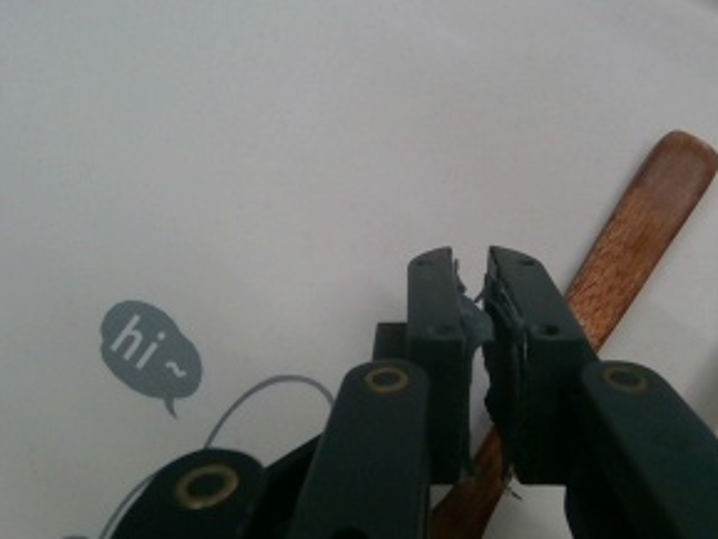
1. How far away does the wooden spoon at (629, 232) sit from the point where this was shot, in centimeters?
12.4 cm.
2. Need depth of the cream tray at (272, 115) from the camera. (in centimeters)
16.0 cm.
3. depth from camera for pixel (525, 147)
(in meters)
0.141 m.
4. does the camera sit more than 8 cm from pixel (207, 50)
Yep.
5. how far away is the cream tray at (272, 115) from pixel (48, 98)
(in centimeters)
7.2 cm.
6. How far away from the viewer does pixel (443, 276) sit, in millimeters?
89 mm.
